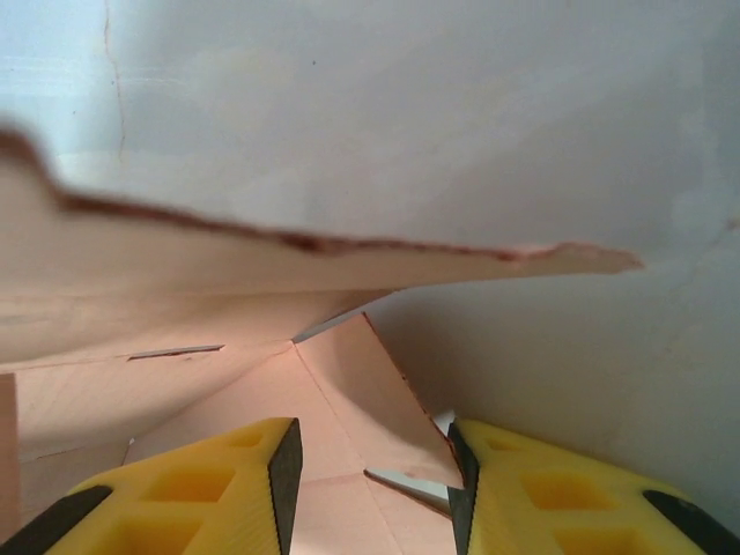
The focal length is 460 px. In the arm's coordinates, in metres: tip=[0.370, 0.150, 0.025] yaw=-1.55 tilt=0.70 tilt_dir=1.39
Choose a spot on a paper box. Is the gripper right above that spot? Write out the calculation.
Paper box: at (337, 405)
Where the gripper would land: (381, 434)
Error right in the picture ≈ -0.014 m
Error up in the picture ≈ -0.001 m
Picture right, in the arm's axes = (cos(yaw), sin(yaw)) = (cos(-1.55), sin(-1.55)) = (0.021, -1.000)
Picture up, in the arm's axes = (-sin(yaw), cos(yaw)) = (1.000, 0.021)
Move = error right × picture right + error up × picture up = -0.014 × (0.021, -1.000) + (-0.001) × (1.000, 0.021) = (-0.001, 0.014) m
Goal = tip + move = (0.370, 0.150) + (-0.001, 0.014) = (0.369, 0.164) m
Distance to move = √((-0.001)² + 0.014²) = 0.014 m
Lined up (within 0.02 m)? 0.014 < 0.02, so yes
